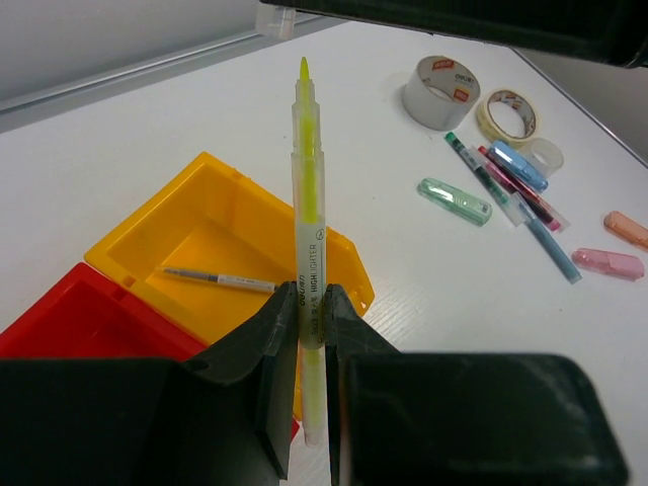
Estimate the tape roll near (x=439, y=80)'s real width, not how big it looks in the image. In centimeters, please. No need to be exact.
8

distance the tape roll near (x=439, y=80) and the blue pen near (x=534, y=225)
In centimeters, please. No need to be exact.
22

